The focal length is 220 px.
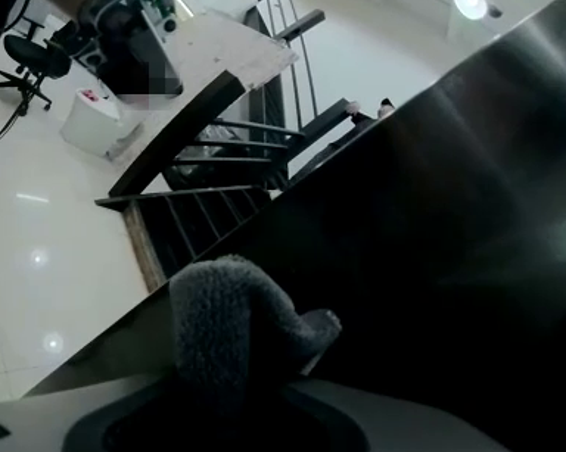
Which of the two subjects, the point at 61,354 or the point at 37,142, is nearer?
the point at 61,354

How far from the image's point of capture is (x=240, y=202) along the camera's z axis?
2113mm

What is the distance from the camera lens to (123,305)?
36.27 inches

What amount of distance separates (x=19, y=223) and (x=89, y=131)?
1.05 metres

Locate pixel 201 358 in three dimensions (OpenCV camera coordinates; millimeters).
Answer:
(-30, 53, 74)

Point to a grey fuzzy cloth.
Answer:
(233,318)

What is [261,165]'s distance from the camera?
231.0 cm

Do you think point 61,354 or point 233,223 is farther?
point 233,223

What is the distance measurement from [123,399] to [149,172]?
1.65m

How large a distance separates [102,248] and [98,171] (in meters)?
0.82

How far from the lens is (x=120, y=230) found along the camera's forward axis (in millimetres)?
1245

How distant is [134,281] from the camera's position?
110.1 cm

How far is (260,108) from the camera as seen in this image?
8.577ft

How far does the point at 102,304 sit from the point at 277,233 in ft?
3.88

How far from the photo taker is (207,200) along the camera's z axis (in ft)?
6.14

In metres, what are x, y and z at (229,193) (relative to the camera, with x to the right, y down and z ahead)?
(-0.497, -0.316, 2.066)

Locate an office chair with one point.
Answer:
[34,53]

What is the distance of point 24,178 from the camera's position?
0.73 meters

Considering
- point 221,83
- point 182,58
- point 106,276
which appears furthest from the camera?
point 182,58
